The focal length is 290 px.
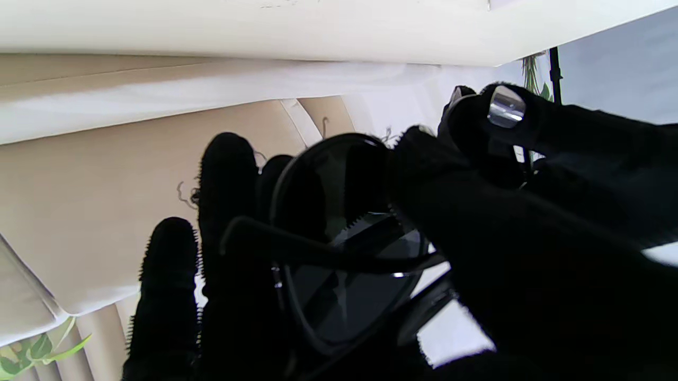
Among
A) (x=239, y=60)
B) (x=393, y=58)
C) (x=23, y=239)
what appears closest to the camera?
(x=23, y=239)

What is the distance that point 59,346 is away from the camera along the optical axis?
1.033ft

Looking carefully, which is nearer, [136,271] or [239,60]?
[136,271]

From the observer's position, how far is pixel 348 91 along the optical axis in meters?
0.550

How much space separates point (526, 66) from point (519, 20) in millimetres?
439

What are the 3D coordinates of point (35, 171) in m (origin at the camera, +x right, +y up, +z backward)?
(-0.327, 0.020, -0.320)

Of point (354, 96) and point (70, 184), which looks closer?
point (70, 184)

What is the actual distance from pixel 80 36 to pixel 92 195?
0.576 feet

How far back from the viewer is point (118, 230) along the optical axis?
13.75 inches

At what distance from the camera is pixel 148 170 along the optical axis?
1.224 ft

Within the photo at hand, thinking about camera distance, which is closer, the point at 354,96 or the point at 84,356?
the point at 84,356

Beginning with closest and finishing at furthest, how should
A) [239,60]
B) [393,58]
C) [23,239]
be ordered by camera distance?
[23,239], [239,60], [393,58]

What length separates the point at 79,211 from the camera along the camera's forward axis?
0.334 m

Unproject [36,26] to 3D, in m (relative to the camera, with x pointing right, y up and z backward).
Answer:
(-0.279, 0.158, -0.271)

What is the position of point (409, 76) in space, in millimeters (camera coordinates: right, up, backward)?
(185, 254, -646)

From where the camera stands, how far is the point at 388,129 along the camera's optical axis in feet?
1.917

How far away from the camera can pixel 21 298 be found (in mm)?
301

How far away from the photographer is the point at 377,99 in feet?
1.917

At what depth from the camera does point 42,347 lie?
1.012ft

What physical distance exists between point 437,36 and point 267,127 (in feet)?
1.130

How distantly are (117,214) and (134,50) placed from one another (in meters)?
0.203

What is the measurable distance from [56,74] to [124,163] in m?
0.128

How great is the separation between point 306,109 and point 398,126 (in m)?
0.209
